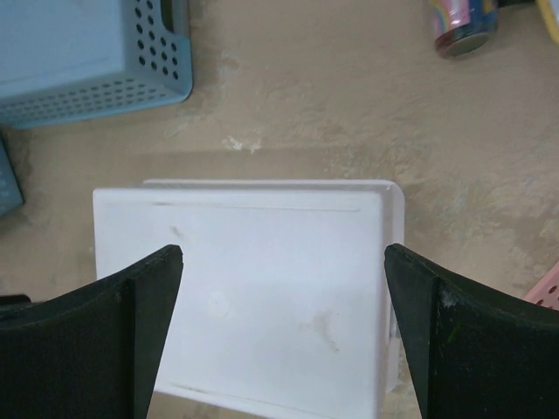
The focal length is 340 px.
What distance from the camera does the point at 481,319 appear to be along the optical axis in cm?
7.6

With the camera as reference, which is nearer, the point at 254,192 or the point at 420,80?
the point at 254,192

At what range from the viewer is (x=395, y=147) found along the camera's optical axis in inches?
12.29

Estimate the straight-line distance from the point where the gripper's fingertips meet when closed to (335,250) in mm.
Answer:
111

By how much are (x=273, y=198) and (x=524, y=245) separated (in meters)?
0.215

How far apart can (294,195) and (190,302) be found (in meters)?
0.133

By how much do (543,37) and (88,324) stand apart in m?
0.357

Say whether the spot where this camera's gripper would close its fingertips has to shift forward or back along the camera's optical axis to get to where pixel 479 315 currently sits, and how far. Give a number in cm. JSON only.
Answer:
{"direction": "back", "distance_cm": 7.2}

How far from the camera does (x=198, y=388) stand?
0.995 feet

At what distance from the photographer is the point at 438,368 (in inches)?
3.87

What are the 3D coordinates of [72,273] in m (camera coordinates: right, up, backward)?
(-0.283, -0.079, -0.453)

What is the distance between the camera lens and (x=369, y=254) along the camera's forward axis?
0.245 metres

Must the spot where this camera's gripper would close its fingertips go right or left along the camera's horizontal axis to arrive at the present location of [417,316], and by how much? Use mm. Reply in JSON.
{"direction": "right", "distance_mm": 45}

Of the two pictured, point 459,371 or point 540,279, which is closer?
point 459,371

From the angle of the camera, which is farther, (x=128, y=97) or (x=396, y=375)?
(x=128, y=97)

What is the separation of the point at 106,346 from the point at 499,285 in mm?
312

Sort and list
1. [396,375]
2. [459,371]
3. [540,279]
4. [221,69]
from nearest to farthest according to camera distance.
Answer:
[459,371]
[540,279]
[396,375]
[221,69]

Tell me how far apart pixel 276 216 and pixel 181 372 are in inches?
6.76

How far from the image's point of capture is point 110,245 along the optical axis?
0.320 m

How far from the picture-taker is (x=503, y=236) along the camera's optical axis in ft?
0.953

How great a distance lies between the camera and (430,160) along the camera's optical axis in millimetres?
304

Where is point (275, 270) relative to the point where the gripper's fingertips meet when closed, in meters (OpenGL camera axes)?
(-0.006, -0.028, -0.120)

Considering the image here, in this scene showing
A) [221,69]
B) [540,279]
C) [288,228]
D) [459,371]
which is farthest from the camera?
[221,69]

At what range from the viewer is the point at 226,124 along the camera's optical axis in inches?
14.30

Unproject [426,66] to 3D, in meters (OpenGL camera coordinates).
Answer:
(0.124, 0.129, -0.298)

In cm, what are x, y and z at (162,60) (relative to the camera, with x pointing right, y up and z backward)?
(-12.2, 15.4, -34.0)

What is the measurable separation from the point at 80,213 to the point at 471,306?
0.474m
